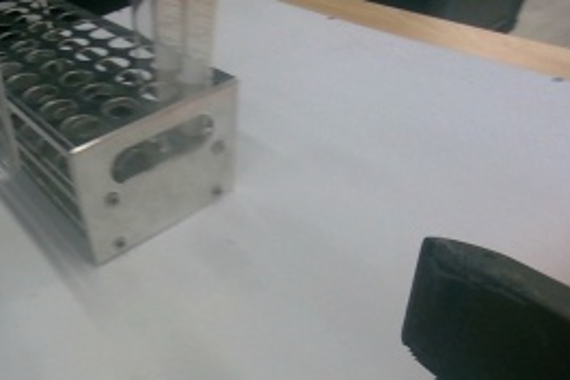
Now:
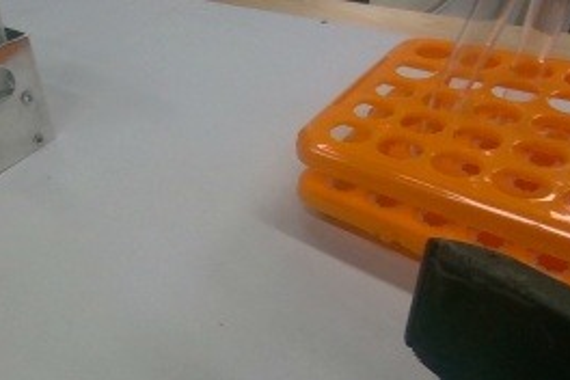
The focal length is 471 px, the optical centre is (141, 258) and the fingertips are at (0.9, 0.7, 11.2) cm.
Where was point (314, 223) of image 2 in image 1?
out of view
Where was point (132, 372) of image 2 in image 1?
out of view
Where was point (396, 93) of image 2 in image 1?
out of view
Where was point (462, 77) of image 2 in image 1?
out of view
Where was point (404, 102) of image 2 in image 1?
out of view
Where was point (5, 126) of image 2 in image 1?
[190, 177]
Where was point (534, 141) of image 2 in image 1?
out of view
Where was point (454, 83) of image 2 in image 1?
out of view
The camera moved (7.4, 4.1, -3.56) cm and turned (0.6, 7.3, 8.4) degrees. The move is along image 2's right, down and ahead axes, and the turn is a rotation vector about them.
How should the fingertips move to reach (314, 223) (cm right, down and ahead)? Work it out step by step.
Same point in image 1: out of view, so can't triangulate
Depth by eye ≈ 24.3 cm
Right of the camera = (x - centre x) * depth / focal length = (314 - 141) * 24.3 / 471 = 8.9 cm
Down from the camera = (y - centre y) * depth / focal length = (223 - 258) * 24.3 / 471 = -1.8 cm
Offset = (right, down, depth) - fingertips = (8.9, -1.8, 24.3) - (0.9, 0.7, 11.2) = (8.0, -2.5, 13.1) cm
Between the fingers? no
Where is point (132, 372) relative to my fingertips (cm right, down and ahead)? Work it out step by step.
Same point in image 1: out of view, so can't triangulate
Depth by eye ≈ 19.8 cm
Right of the camera = (x - centre x) * depth / focal length = (132 - 141) * 19.8 / 471 = -0.4 cm
Down from the camera = (y - centre y) * depth / focal length = (372 - 258) * 19.8 / 471 = 4.8 cm
Offset = (right, down, depth) - fingertips = (-0.4, 4.8, 19.8) - (0.9, 0.7, 11.2) = (-1.3, 4.1, 8.6) cm
Between the fingers? no
